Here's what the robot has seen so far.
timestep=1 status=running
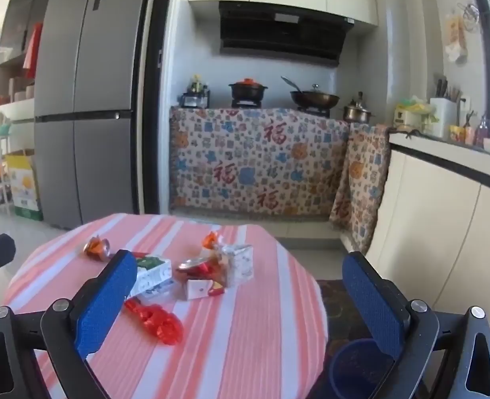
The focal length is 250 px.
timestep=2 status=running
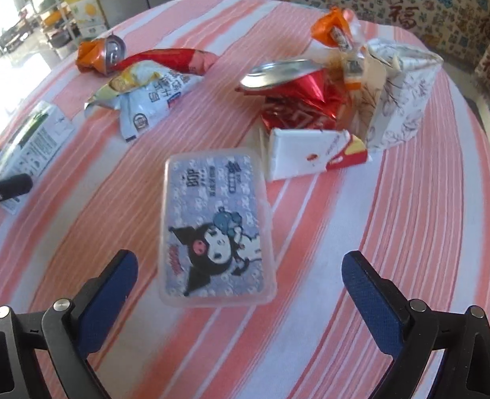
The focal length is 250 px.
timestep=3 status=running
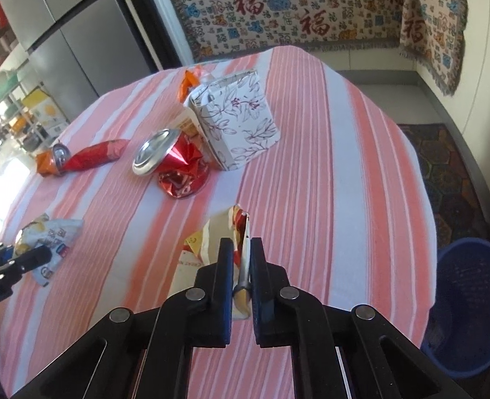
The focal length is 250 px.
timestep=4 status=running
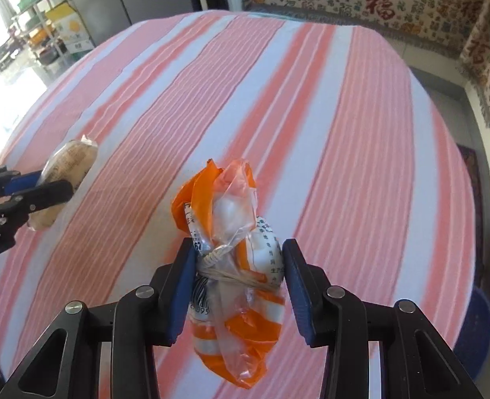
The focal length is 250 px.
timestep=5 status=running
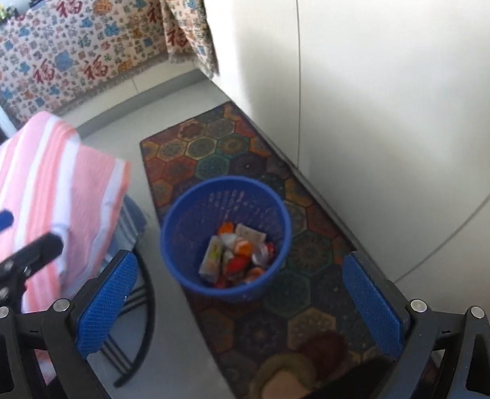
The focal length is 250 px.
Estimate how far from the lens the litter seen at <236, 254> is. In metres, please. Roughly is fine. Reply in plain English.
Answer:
That's 0.58 metres.
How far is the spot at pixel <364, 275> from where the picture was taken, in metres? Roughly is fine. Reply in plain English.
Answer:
Depth: 0.09 metres.
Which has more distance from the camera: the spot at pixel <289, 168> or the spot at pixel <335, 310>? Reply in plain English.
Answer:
The spot at pixel <289, 168> is farther.
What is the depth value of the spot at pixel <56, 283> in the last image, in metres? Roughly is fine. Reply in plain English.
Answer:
0.21 metres.
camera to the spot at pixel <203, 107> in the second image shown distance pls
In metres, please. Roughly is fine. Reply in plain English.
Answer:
The spot at pixel <203, 107> in the second image shown sits about 0.19 metres away.
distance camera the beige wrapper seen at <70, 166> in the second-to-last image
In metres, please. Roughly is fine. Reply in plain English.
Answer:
0.14 metres or so.
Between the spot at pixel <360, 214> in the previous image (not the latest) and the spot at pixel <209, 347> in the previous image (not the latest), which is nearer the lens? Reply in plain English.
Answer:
Should be the spot at pixel <209, 347> in the previous image (not the latest).
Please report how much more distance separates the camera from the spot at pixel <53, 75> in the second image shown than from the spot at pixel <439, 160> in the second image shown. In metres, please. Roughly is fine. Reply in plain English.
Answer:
I'd say 0.10 metres.
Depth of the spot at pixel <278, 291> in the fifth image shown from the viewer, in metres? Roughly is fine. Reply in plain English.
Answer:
Roughly 0.59 metres.
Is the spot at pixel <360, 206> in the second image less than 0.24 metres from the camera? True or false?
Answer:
true
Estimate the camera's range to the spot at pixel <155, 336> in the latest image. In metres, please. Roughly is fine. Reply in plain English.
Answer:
The spot at pixel <155, 336> in the latest image sits about 0.55 metres away.
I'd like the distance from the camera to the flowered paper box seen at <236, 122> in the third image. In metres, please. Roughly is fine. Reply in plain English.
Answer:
Approximately 0.20 metres.
